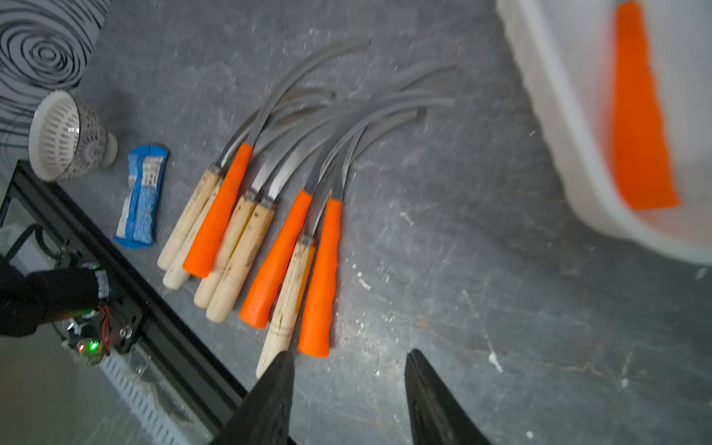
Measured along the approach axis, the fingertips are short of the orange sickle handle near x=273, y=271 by 0.151 m.
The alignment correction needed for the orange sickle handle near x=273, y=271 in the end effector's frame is 0.083 m left and 0.073 m down.
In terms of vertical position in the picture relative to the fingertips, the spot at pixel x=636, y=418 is further down.
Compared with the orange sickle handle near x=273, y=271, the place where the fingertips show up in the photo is lower.
